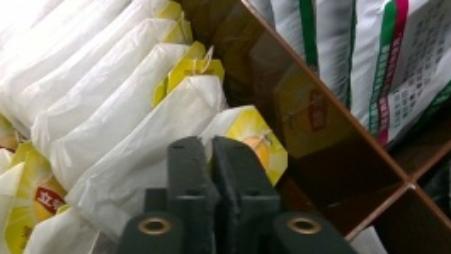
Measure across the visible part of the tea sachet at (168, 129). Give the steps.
True size ≈ 5.4 cm
Edge pixels: (88, 219), (215, 78)
Size in the image = √((215 - 88)² + (219 - 78)²) = 190 px
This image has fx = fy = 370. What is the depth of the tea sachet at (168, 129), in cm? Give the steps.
Distance from the camera = focal length · true size / size in the image = 370 · 5.4 / 190 = 10.5 cm
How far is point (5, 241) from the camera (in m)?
0.097
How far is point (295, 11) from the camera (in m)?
0.104
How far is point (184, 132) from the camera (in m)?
0.105
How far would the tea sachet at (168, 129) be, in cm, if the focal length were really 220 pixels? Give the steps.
Distance from the camera = focal length · true size / size in the image = 220 · 5.4 / 190 = 6.3 cm
